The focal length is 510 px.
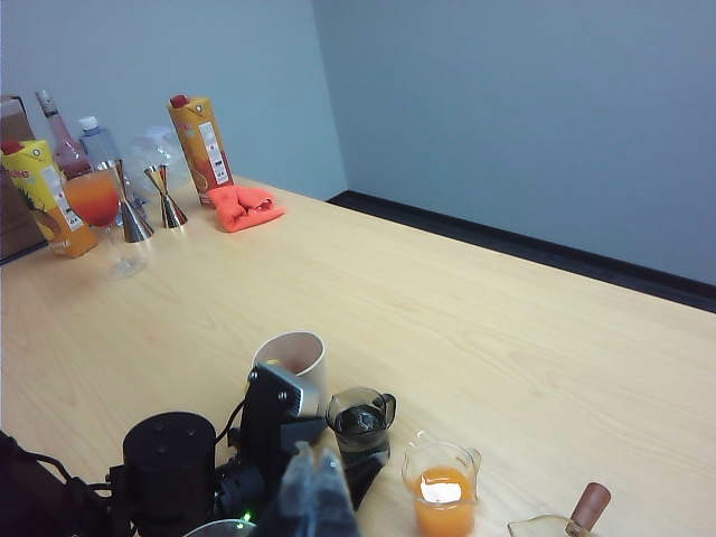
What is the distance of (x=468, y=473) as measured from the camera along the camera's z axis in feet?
1.414

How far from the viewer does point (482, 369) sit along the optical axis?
58.3cm

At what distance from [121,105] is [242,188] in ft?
3.582

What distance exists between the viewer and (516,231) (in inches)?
83.95

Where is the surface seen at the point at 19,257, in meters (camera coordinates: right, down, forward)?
(-0.727, -0.019, 1.076)

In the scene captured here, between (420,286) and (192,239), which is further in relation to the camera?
(192,239)

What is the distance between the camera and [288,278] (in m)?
0.828

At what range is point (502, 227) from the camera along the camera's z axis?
2.178 m

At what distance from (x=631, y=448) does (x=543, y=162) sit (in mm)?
1562

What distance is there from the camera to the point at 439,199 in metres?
2.364

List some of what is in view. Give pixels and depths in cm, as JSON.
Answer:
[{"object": "beige paper cup", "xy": [293, 356], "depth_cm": 55.1}]

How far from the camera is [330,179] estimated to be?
270.7 centimetres

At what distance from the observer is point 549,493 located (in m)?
0.445

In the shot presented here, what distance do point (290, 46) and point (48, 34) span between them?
976mm

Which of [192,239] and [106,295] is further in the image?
[192,239]

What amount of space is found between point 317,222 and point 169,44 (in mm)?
1361

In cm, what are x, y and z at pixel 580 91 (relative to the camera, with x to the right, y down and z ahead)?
(69.5, -56.6, 164.9)

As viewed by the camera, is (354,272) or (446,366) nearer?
(446,366)
